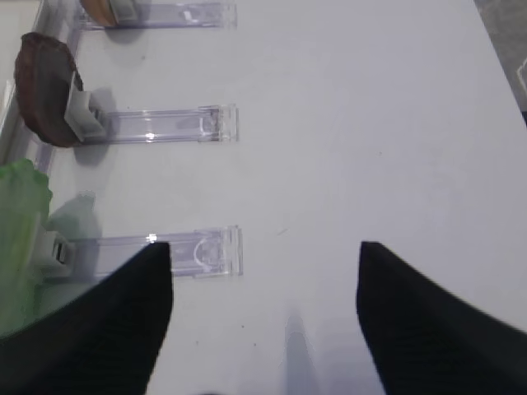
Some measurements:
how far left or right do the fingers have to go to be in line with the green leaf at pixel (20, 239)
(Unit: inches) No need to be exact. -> The side offset from the fingertips to the green leaf at pixel (20, 239) works out to 6in left.
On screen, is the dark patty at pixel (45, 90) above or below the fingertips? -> In the photo, the dark patty at pixel (45, 90) is above the fingertips.
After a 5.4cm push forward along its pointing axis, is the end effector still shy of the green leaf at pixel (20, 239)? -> yep
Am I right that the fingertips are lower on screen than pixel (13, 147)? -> Yep.
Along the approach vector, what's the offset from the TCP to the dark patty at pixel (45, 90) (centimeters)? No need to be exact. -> The dark patty at pixel (45, 90) lies ahead of the gripper tips, along the gripper axis, by 20cm.
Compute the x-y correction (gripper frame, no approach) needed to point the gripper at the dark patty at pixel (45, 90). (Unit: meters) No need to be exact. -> To line the gripper up with the dark patty at pixel (45, 90) in its own frame, it should move 0.16m left and 0.02m up.
